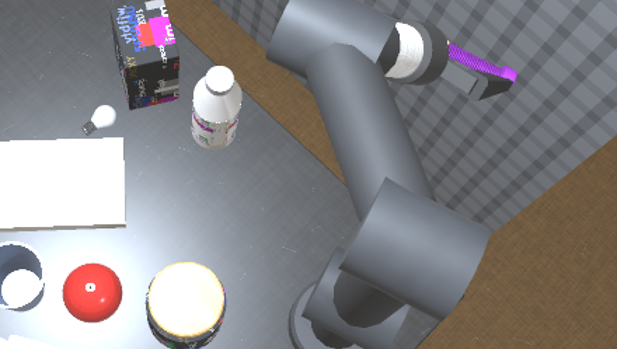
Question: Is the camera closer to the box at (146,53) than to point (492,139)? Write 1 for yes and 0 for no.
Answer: 1

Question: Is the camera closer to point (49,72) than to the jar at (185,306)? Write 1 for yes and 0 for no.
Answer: 0

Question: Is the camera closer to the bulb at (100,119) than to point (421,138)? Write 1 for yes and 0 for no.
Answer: 1

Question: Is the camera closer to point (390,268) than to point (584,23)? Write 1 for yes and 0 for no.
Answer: 1

